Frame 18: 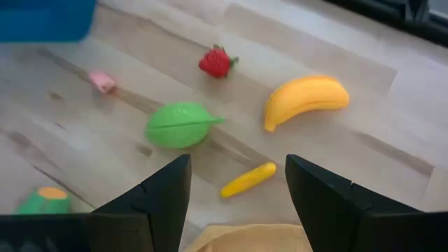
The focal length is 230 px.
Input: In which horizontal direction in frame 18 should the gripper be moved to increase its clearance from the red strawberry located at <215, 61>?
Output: right
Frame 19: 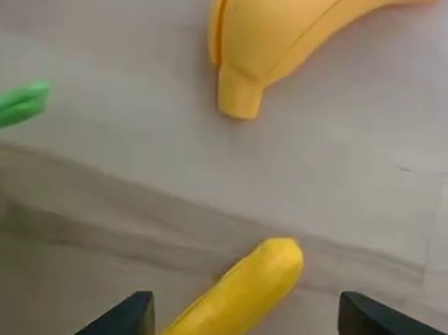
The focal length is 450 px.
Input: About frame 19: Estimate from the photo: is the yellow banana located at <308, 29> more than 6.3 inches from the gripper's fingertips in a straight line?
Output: no
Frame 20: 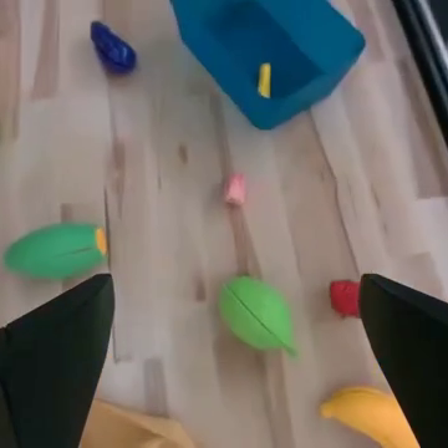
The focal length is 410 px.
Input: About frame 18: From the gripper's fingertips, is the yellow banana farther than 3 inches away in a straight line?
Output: yes
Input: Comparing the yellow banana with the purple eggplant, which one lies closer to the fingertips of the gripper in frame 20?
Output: yellow banana
